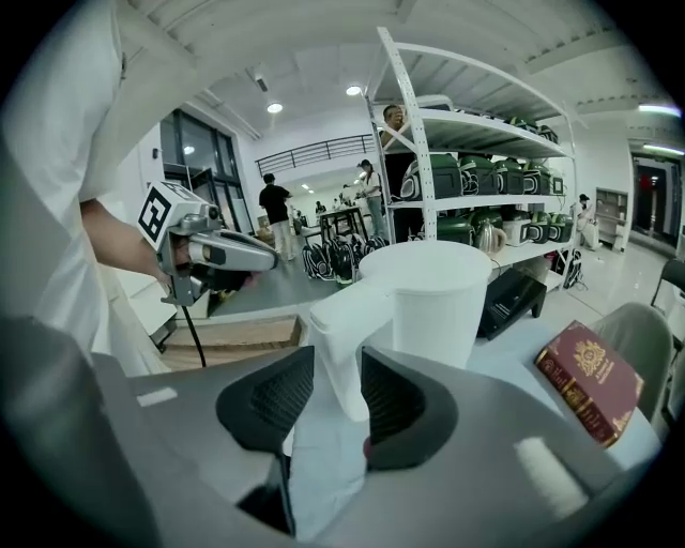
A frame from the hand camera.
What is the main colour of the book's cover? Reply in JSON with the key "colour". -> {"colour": "dark red"}
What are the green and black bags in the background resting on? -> The green and black bags are on the shelves of a white metal rack.
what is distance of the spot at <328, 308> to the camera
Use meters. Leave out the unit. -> 0.105
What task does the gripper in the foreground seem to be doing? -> It seems to be grasping a white pitcher by its handle.
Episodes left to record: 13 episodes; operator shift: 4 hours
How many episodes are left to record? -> There are 13 episodes left to record.
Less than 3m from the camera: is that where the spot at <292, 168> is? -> No
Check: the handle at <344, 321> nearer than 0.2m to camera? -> Yes
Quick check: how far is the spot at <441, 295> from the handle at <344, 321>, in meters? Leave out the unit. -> 0.071
